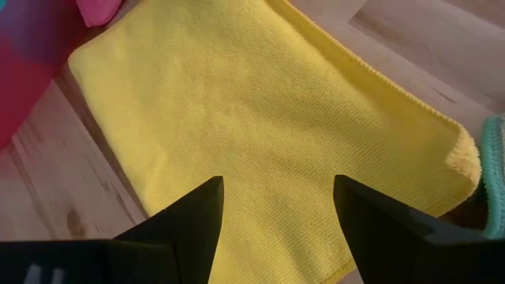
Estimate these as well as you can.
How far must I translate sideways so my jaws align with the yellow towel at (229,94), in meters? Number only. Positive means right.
-0.033
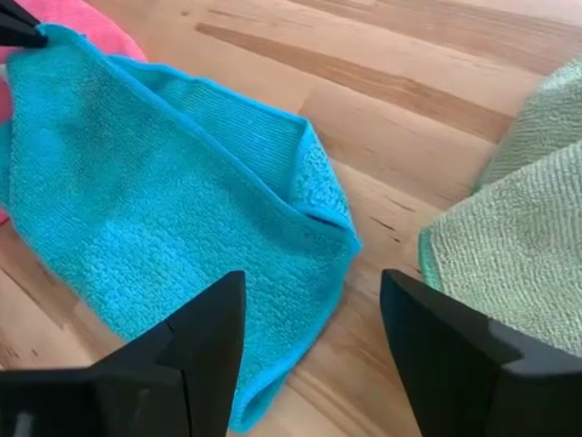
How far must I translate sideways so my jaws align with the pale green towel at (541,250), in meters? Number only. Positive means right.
+0.087
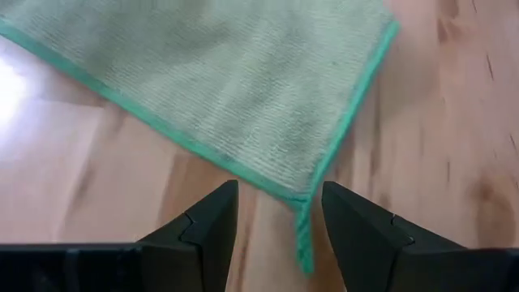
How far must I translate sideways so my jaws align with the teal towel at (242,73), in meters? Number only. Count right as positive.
-0.021
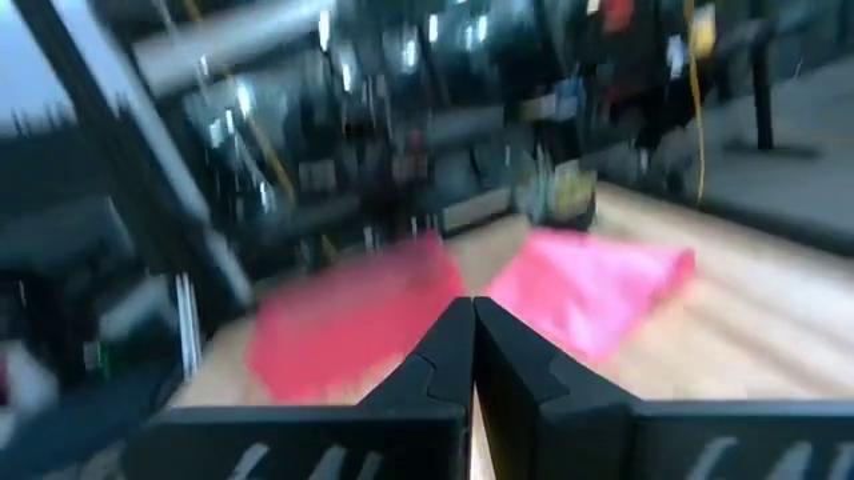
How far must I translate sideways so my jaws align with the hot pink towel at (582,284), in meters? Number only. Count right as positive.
+0.145
